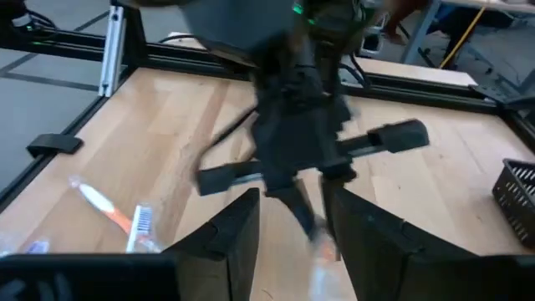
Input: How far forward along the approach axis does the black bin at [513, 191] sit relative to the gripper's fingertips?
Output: Approx. 7.9 inches
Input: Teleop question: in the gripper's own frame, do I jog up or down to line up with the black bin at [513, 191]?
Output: Down
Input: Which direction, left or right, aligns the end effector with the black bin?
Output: Right
